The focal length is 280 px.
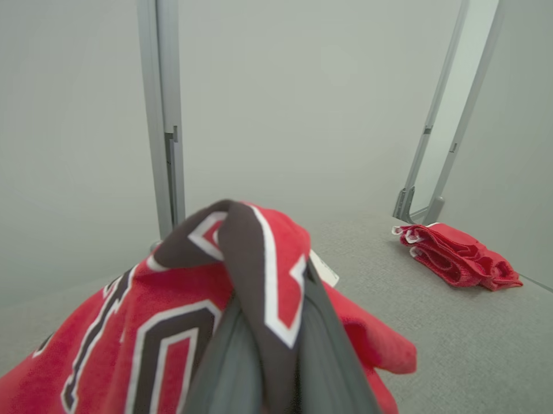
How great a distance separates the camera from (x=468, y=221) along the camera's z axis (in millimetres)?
970

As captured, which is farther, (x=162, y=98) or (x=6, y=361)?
(x=162, y=98)

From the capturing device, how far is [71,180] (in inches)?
20.85

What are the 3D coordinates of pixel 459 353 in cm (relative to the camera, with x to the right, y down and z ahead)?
(21.1, 17.0, 30.5)

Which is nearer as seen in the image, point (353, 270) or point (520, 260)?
point (353, 270)

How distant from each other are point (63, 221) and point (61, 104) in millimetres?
218

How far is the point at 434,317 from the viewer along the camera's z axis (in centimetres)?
35.4

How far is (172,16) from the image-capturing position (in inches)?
21.04

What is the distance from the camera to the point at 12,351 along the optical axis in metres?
0.245

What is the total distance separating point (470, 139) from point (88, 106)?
1071mm

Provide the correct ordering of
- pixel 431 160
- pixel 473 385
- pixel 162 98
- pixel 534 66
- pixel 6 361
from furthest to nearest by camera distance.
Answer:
pixel 431 160, pixel 534 66, pixel 162 98, pixel 473 385, pixel 6 361

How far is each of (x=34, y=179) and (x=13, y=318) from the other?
0.307 m

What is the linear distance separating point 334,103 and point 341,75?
0.258ft

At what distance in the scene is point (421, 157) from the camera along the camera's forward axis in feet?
3.821

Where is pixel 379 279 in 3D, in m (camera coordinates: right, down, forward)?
(0.155, 0.111, 0.417)

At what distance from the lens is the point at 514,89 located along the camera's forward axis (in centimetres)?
79.8

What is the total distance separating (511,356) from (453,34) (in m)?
1.156

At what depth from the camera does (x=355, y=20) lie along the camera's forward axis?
771 mm

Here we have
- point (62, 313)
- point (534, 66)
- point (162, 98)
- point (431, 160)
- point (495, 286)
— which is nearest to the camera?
point (62, 313)

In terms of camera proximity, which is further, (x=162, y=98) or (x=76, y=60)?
(x=162, y=98)

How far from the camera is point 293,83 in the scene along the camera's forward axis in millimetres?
736

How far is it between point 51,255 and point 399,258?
0.665 meters

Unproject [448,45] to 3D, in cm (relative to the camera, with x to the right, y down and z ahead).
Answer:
(64.7, -61.1, 104.7)
